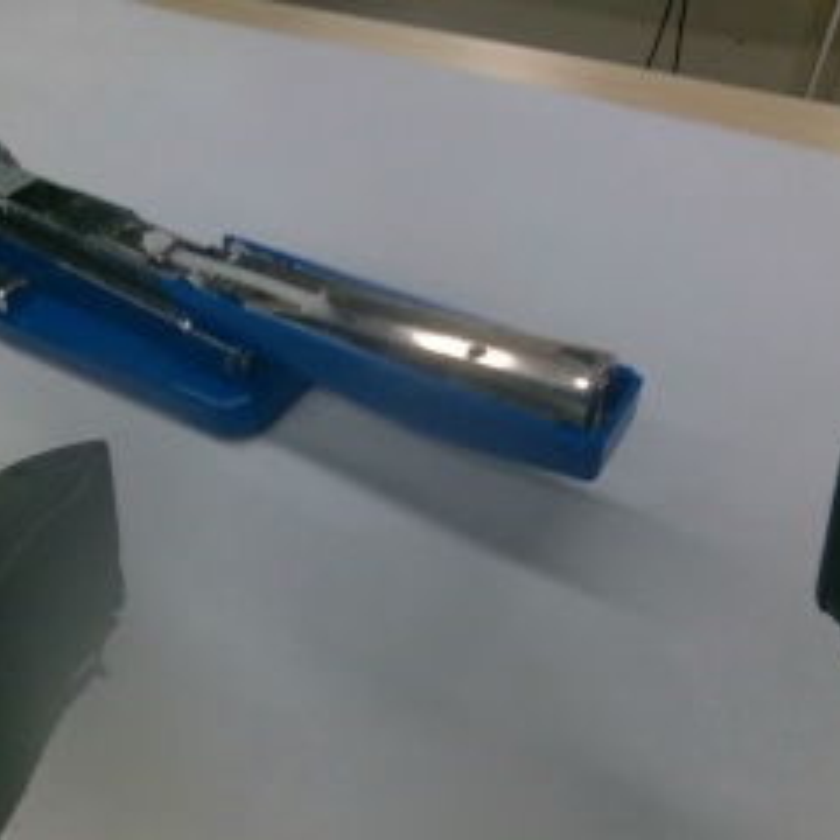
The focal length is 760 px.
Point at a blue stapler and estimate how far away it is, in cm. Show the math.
Position in the image: (211, 327)
Endpoints: (235, 434), (297, 255)
Apparent span = √((297 - 235)² + (434 - 255)²) = 189 px
Physical span ≈ 4.7 cm
Depth = focal length × physical span / apparent span = 760 × 4.7 / 189 = 18.9 cm
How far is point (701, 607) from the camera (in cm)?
15.3
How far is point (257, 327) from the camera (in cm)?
17.7
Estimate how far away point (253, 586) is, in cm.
16.0
